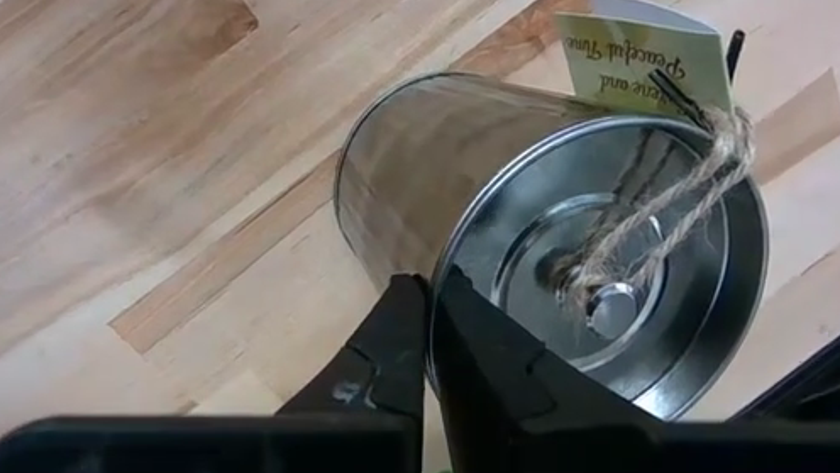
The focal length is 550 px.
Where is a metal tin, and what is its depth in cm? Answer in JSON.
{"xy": [481, 163], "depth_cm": 10.4}
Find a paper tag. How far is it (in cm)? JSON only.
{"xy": [635, 38], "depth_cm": 11.5}
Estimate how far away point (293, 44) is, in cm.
14.4
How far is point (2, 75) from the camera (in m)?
0.136
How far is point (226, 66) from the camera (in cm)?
14.3
